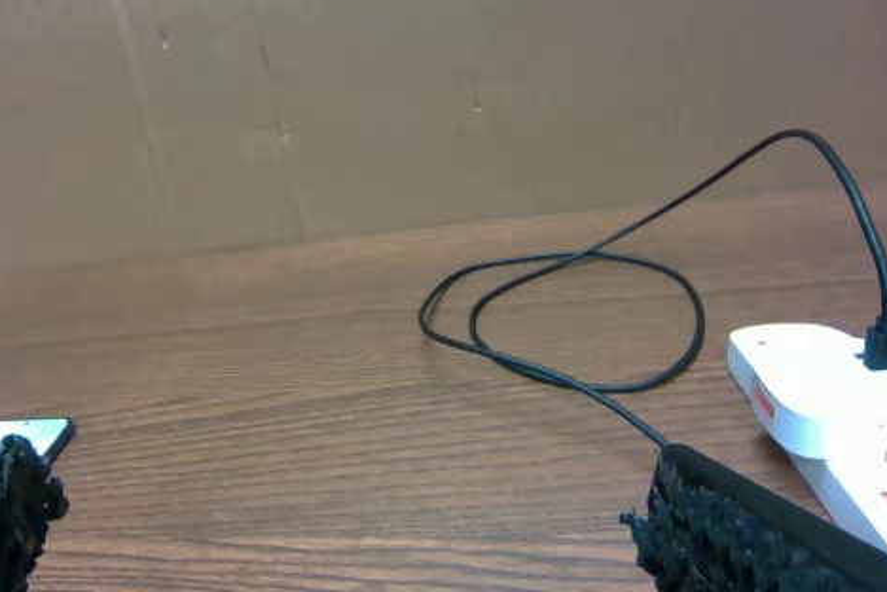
Input: in the frame, does the white adapter at <859, 422> sit left or right of the phone at <50, 431>?
Output: right
Input: is the phone at <50, 431> farther from the camera than the white adapter at <859, 422> or closer? one word please
Output: farther
